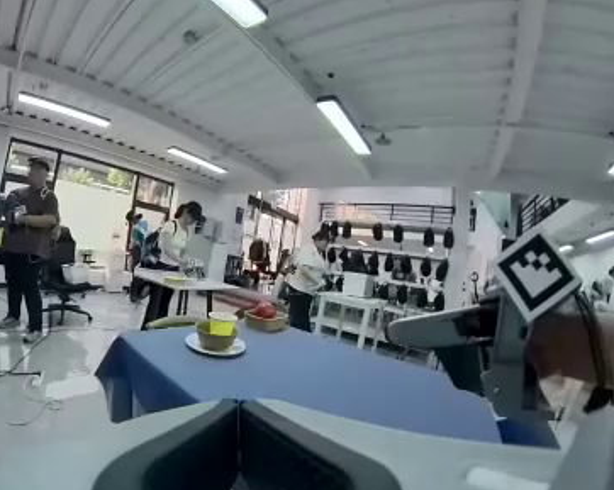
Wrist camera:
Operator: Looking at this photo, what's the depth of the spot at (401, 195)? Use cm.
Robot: Roughly 717 centimeters
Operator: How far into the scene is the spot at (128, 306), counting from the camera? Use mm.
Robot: Roughly 3193 millimeters
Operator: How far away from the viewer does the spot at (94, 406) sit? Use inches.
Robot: Roughly 39 inches
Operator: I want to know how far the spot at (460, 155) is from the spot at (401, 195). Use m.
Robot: Roughly 3.65 meters
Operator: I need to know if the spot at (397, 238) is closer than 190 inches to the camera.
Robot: Yes
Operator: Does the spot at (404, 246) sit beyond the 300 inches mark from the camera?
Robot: No
